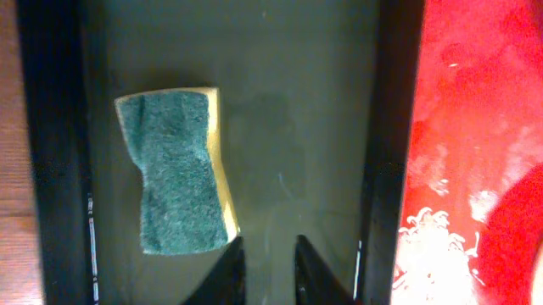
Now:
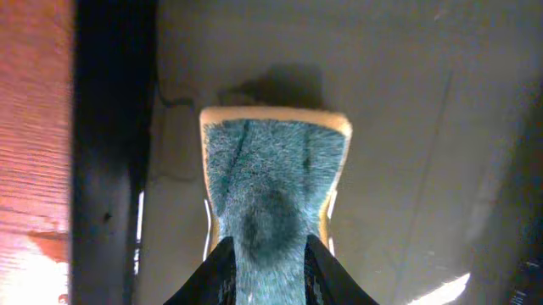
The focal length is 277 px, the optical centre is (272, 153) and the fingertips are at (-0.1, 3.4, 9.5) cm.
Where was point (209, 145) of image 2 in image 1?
[122, 114]
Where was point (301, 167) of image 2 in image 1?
[181, 119]
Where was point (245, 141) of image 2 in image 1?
[144, 108]
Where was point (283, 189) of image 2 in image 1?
[172, 135]
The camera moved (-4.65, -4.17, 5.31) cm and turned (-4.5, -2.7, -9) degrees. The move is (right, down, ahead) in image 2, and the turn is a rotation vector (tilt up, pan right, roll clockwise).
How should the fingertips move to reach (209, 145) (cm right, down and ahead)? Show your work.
Same point in image 1: (122, 114)
Lens distortion: small
With the camera's turn undone = (122, 114) rotated by (4.5, 2.7, 9) degrees = (146, 71)
Parallax in y = 71 - 145 = -74 px
Pixels from centre = 71 - 153 = -82 px
Depth = (focal length * move down - pixels from centre * move ahead) / parallax = (277 * (-4.17) - (-82) * 5.31) / (-74) = (-1155.09 - (-435.42)) / (-74) = -719.67 / (-74) = 9.7 cm
Right of the camera = (x - centre x) * depth / focal length = (209 - 272) * 9.7 / 277 = -2.2 cm
Down from the camera = (y - centre y) * depth / focal length = (145 - 153) * 9.7 / 277 = -0.3 cm
Offset = (right, down, depth) - fingertips = (-2.2, -0.3, 9.7) - (-0.1, 3.4, 9.5) = (-2.1, -3.7, 0.2) cm
Would the fingertips close on that exact spot? no
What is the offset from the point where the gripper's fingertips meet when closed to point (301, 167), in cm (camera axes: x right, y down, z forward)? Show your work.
Same point in image 1: (181, 119)
Lens distortion: small
With the camera's turn undone = (181, 119) rotated by (4.5, 2.7, 9) degrees = (202, 84)
Parallax in x = 202 - 301 = -99 px
Pixels from centre = 202 - 272 = -70 px
Depth = (focal length * move right - pixels from centre * move ahead) / parallax = (277 * (-4.65) - (-70) * 5.31) / (-99) = (-1288.05 - (-371.7)) / (-99) = -916.35 / (-99) = 9.3 cm
Right of the camera = (x - centre x) * depth / focal length = (301 - 272) * 9.3 / 277 = 1.0 cm
Down from the camera = (y - centre y) * depth / focal length = (167 - 153) * 9.3 / 277 = 0.5 cm
Offset = (right, down, depth) - fingertips = (1.0, 0.5, 9.3) - (-0.1, 3.4, 9.5) = (1.1, -2.9, -0.2) cm
Would the fingertips close on that exact spot? no
